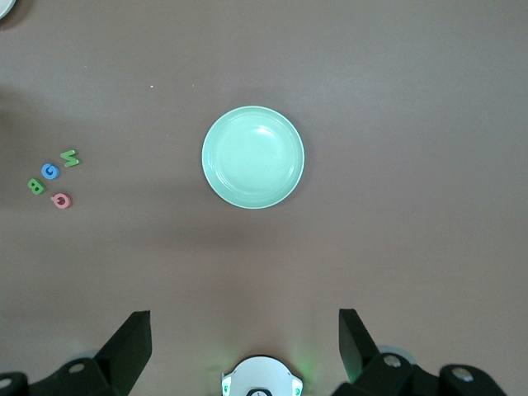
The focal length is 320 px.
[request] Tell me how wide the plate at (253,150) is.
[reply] About 0.196 metres
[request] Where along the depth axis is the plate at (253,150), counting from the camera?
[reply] About 0.635 metres
